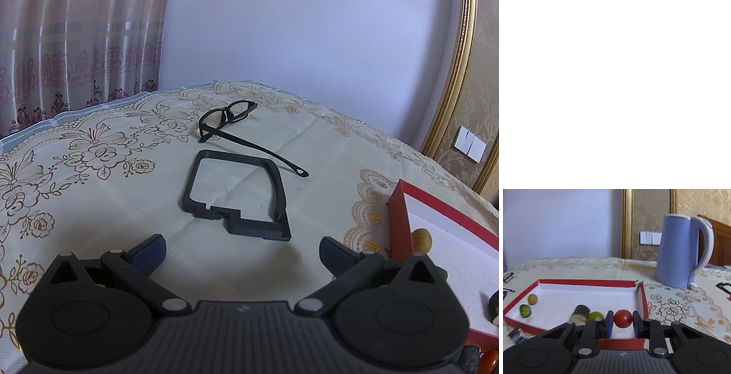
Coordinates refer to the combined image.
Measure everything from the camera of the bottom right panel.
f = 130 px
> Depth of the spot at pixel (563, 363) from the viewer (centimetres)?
4.5 centimeters.
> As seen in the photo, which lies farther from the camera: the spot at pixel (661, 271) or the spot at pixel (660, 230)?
The spot at pixel (660, 230).
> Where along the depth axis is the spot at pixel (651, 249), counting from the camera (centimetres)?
87.7 centimeters.
